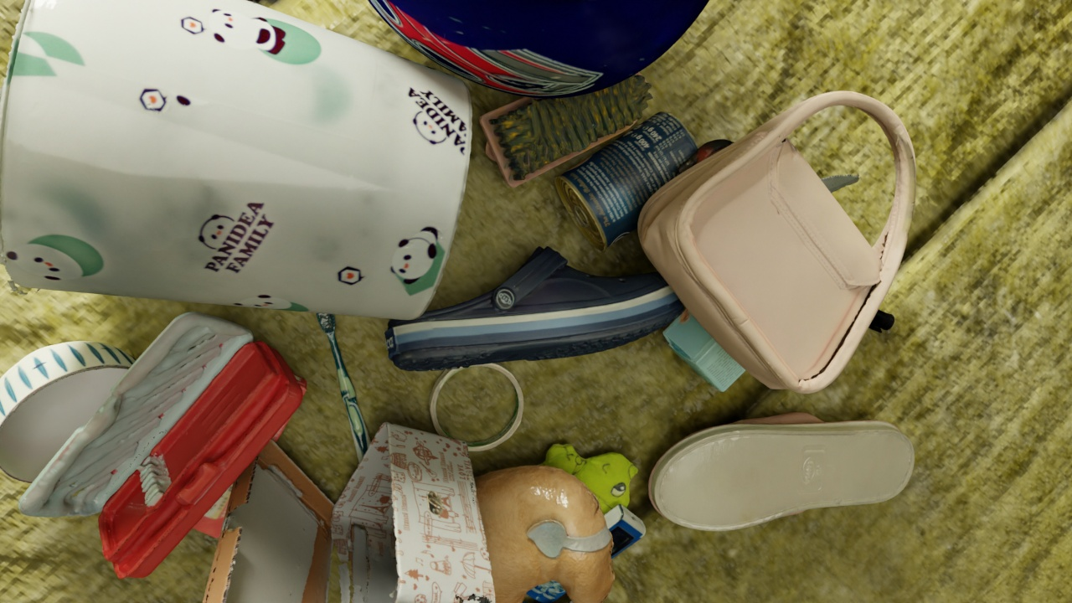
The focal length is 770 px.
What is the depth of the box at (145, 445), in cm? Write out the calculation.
Opposite edges: (282, 357), (103, 554)
Real size parallel to the image plane ≈ 20.0 cm
Size in pixels = √((282 - 103)² + (554 - 357)²) = 266 px
Distance = focal length × real size / size in pixels = 770 × 20.0 / 266 = 57.9 cm
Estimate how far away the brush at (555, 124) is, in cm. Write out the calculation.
Opposite edges: (487, 156), (644, 77)
Real size parallel to the image plane ≈ 14.6 cm
Size in pixels = √((644 - 487)² + (156 - 77)²) = 176 px
Distance = focal length × real size / size in pixels = 770 × 14.6 / 176 = 63.9 cm
